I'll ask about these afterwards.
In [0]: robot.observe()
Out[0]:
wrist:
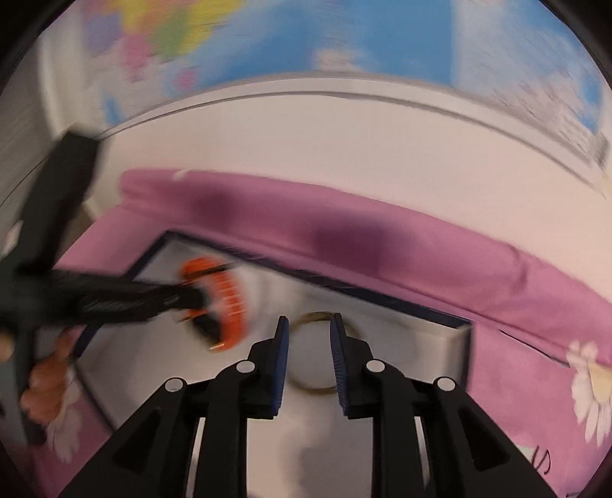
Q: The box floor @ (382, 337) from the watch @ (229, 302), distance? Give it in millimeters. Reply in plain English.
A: 112 millimeters or so.
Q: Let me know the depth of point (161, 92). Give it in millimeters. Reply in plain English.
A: 208 millimeters.
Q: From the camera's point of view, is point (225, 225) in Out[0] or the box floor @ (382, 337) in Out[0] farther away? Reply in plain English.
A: point (225, 225) in Out[0]
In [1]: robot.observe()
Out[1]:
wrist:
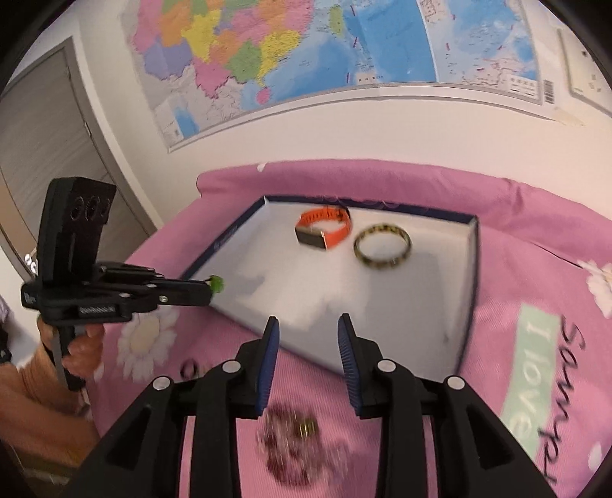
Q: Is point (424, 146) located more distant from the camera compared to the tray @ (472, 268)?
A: Yes.
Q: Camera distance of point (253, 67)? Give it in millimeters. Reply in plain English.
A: Depth: 282 millimeters.
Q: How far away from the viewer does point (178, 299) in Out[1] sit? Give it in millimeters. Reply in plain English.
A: 161 millimeters or so.
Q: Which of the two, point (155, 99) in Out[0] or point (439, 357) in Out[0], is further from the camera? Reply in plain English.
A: Point (155, 99) in Out[0] is more distant.
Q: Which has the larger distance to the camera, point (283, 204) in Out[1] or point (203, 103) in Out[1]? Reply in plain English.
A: Point (203, 103) in Out[1].
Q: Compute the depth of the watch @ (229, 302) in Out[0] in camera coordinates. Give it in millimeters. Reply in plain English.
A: Maybe 154 millimeters.
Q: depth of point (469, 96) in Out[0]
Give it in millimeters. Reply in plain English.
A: About 101 millimeters.
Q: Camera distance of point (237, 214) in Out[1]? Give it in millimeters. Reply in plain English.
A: Roughly 408 millimeters.
